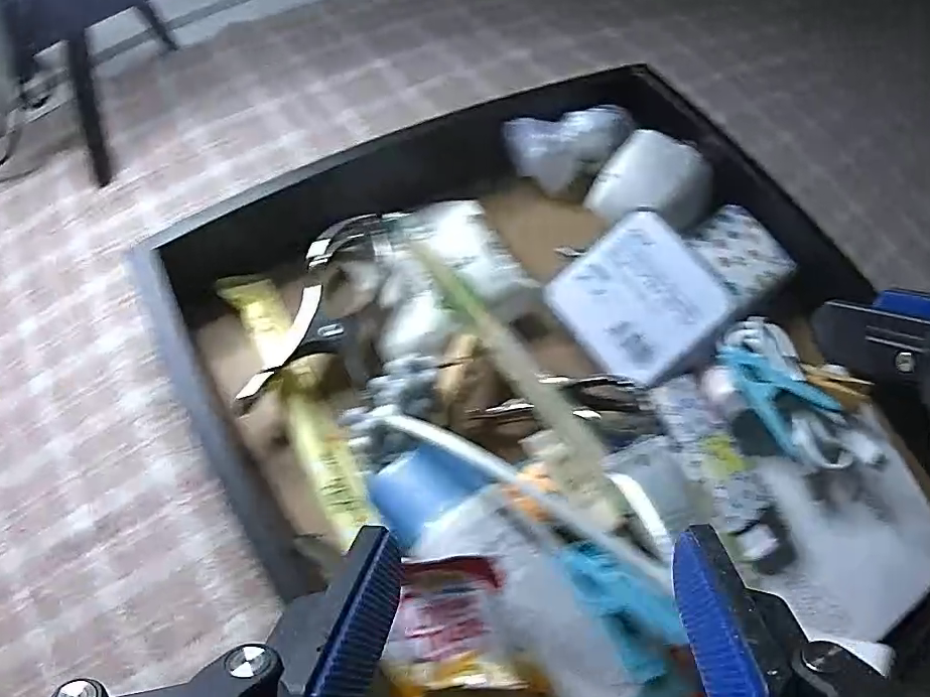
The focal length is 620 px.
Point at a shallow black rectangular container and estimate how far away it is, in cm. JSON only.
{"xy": [180, 342], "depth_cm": 23.9}
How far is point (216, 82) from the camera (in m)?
0.384
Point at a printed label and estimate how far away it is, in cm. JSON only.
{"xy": [642, 298], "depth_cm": 29.4}
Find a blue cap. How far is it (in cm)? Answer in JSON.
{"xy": [450, 500], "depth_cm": 23.4}
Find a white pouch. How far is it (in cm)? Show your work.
Pixel: (647, 182)
Edges: (602, 166), (709, 207)
Size in pixels = sqrt((709 - 602)^2 + (207 - 166)^2) = 115 px
Actual size: about 6.8 cm
Distance from the camera = focal length * actual size / size in pixels = 620 * 6.8 / 115 = 36.7 cm
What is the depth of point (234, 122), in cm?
36.8
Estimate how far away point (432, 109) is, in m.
0.408
